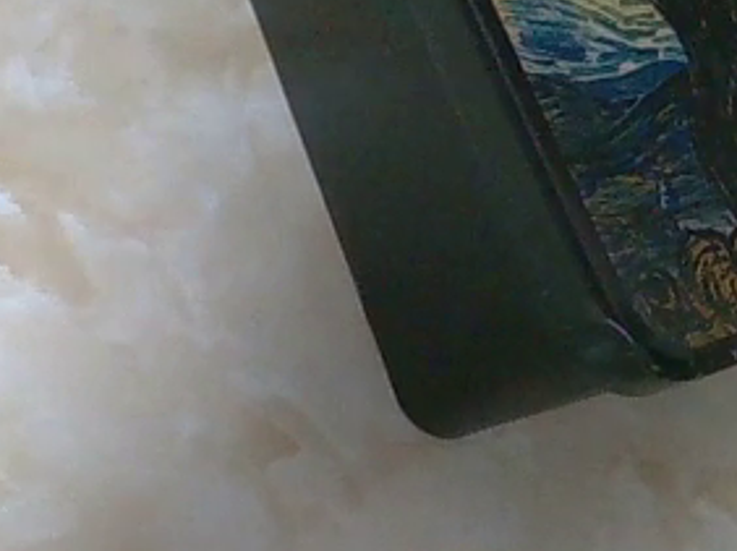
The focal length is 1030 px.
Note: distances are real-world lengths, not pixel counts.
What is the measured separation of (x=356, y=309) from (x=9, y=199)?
83 mm

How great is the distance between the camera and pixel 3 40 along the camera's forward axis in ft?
0.755

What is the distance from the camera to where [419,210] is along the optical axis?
0.682ft

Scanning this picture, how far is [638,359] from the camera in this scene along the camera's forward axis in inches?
6.61

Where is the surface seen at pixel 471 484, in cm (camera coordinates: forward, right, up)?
(24.3, 2.3, -4.7)

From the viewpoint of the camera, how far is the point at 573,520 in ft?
0.822

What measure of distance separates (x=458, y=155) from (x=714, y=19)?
0.181 ft

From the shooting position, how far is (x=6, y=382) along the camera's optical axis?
0.689 feet

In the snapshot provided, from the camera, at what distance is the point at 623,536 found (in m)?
0.254

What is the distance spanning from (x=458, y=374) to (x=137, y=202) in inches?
3.20

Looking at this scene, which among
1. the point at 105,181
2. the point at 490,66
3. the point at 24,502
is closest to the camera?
the point at 490,66

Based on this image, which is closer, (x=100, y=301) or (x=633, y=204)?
(x=633, y=204)

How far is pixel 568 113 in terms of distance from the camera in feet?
0.573

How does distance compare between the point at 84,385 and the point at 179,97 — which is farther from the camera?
the point at 179,97

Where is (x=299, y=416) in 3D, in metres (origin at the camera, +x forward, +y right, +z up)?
(0.233, -0.016, -0.031)

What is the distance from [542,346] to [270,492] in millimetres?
75

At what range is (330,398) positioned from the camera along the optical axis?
0.776ft

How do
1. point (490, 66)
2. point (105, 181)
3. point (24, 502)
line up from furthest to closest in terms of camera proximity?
point (105, 181)
point (24, 502)
point (490, 66)

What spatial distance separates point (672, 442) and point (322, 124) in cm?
11.7

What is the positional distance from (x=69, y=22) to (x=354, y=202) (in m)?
0.081

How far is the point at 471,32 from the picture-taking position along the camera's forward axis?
0.574 ft

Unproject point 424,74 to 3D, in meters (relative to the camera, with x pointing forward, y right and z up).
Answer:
(0.192, 0.010, 0.038)

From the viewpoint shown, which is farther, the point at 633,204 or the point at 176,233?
the point at 176,233
